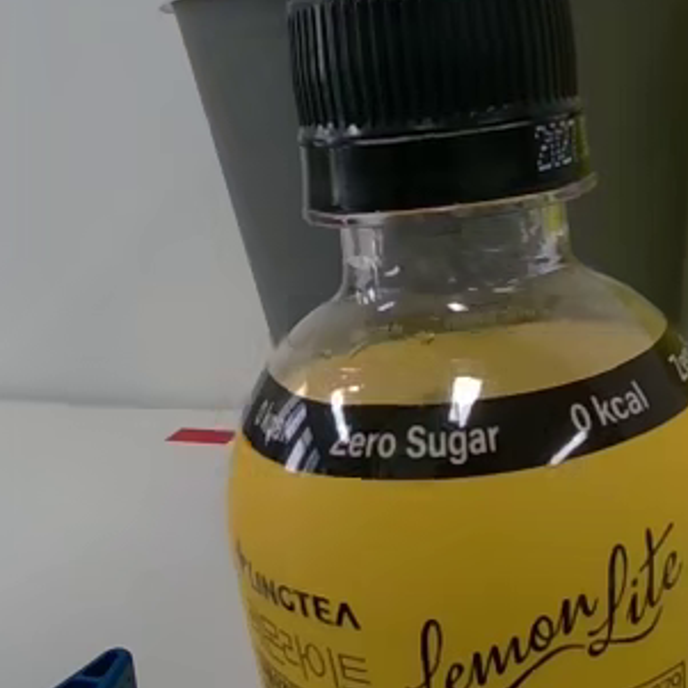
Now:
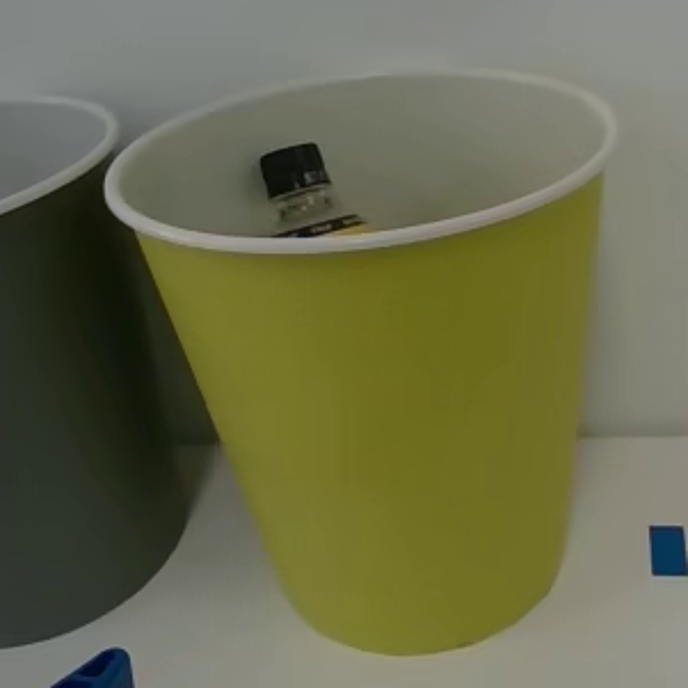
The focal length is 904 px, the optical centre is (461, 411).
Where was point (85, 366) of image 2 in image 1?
[658, 208]
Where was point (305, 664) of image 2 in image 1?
out of view
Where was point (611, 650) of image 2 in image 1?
out of view
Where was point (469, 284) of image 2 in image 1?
out of view
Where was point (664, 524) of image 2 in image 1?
out of view
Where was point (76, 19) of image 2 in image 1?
out of view
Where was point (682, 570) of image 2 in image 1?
out of view
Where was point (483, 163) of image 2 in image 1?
out of view
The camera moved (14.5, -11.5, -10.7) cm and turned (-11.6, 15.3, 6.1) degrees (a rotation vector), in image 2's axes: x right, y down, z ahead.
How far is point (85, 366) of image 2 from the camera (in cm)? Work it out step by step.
In image 1: (658, 208)
Lens distortion: small
Corrected for the turn = (658, 208) rotated by (11.6, -15.3, -6.1) degrees = (384, 1)
Disparity in y = 1 - 366 = -365 px
Pixels from centre = 1 - 411 = -410 px
Depth = (focal length * move down - pixels from centre * move ahead) / disparity = (904 * (-11.5) - (-410) * (-10.7)) / (-365) = (-10396 - 4387) / (-365) = -14783 / (-365) = 40.5 cm
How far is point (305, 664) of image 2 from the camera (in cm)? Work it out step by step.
In image 1: out of view, so can't triangulate
Estimated depth: about 43.6 cm
